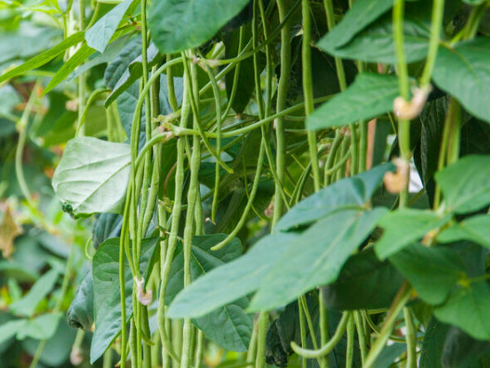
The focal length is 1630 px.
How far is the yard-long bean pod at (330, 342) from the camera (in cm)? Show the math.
Edges: (291, 348), (350, 315)
Real size ~ 5.5 cm
Size in pixels = sqrt((350 - 291)**2 + (348 - 315)**2) = 68 px
Depth = focal length * real size / size in pixels = 1630 * 5.5 / 68 = 131.8 cm
